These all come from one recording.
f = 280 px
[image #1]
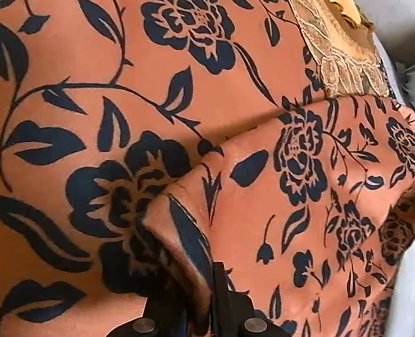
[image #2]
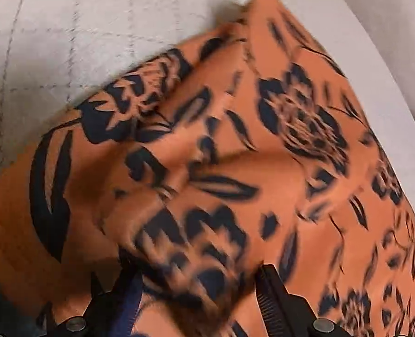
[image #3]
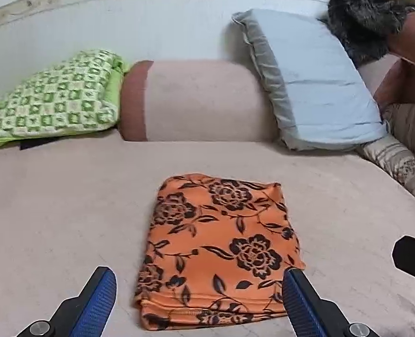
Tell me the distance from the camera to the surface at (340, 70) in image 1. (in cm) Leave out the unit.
27.6
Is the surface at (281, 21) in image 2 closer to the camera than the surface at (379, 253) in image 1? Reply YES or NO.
YES.
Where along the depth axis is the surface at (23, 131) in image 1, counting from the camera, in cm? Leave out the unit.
9.7
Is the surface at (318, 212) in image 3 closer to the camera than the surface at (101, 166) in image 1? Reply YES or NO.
NO.
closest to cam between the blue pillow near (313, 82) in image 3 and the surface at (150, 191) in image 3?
surface at (150, 191) in image 3
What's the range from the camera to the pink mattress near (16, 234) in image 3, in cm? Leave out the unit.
47.1
